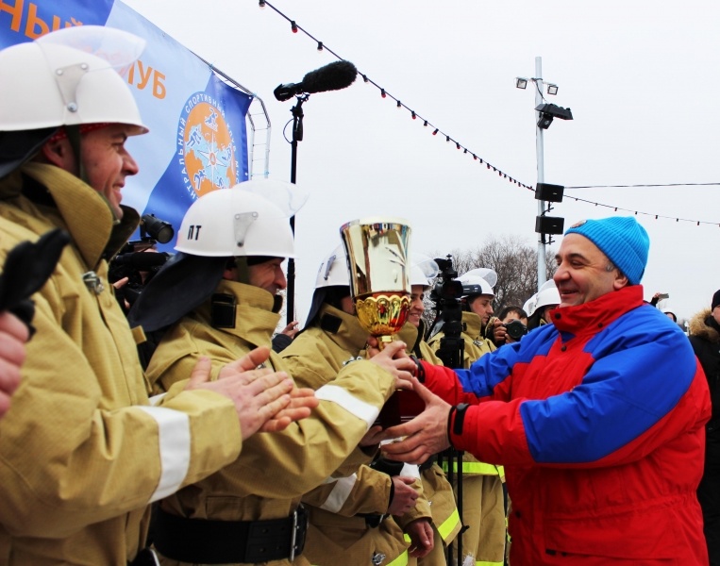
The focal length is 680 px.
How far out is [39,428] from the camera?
4.46 feet

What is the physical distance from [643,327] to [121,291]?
270 centimetres

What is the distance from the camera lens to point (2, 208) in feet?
5.73

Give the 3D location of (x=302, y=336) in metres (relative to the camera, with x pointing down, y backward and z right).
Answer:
(0.30, -3.78, -0.32)

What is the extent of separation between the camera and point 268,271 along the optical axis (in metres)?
2.85

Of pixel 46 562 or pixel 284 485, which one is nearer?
pixel 46 562

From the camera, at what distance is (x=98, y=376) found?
175cm

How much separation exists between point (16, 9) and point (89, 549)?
376 centimetres

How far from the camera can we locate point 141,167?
17.3 feet

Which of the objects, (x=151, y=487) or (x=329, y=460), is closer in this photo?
(x=151, y=487)

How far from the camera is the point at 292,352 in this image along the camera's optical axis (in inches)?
141

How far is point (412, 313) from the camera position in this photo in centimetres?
466

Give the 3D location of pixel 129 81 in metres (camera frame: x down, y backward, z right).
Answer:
(-1.51, -5.12, -1.73)

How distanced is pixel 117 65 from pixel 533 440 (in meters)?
2.01

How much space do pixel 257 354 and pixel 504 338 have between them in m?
6.14

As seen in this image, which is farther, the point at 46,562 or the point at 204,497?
the point at 204,497

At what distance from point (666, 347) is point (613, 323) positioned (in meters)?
0.27

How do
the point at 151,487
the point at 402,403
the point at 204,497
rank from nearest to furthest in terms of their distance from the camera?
the point at 151,487
the point at 204,497
the point at 402,403

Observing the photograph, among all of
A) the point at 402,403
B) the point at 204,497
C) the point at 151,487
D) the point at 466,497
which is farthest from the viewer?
the point at 466,497

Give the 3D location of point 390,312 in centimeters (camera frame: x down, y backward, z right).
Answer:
(12, -279, 12)

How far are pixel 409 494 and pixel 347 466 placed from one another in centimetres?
94

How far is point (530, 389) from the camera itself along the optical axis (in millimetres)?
3117

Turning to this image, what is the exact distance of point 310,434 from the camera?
2230mm
